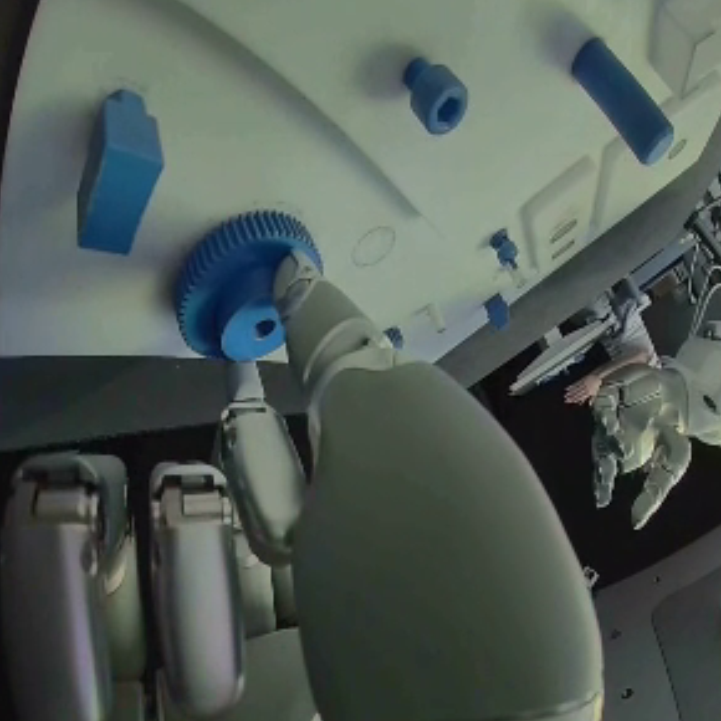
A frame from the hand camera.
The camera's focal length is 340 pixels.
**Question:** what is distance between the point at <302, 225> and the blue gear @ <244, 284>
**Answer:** Estimated: 3 centimeters.

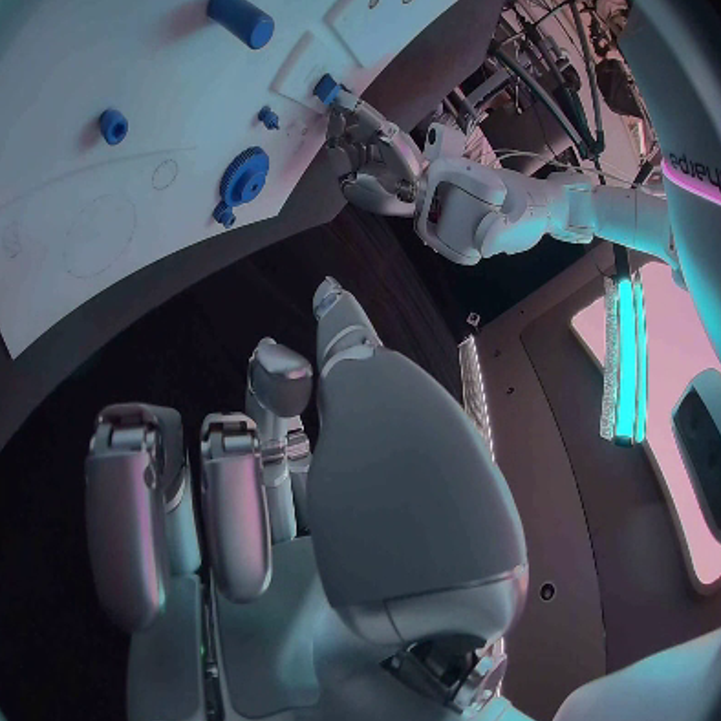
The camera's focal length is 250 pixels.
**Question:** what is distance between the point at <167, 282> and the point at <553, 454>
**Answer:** Estimated: 195 centimeters.

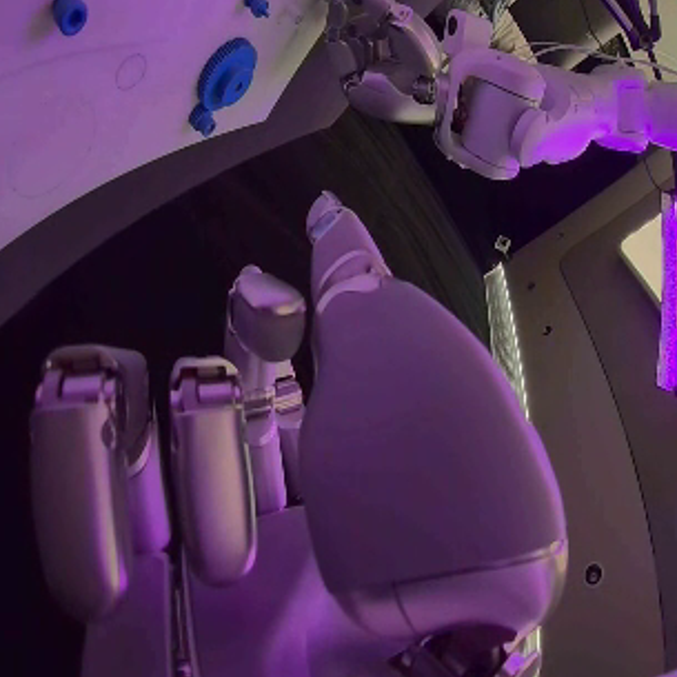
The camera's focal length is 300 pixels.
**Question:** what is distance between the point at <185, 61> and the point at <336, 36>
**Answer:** Estimated: 16 centimeters.

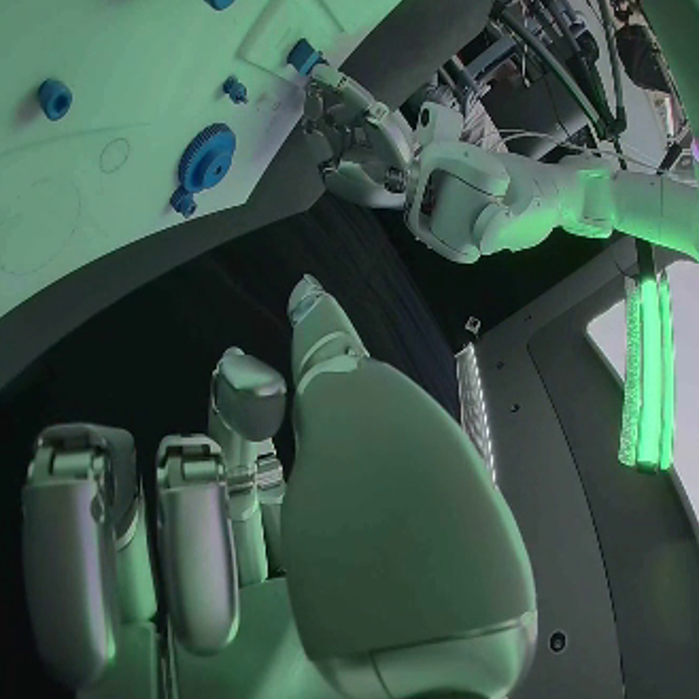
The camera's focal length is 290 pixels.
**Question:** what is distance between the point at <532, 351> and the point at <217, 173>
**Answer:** Estimated: 250 centimeters.

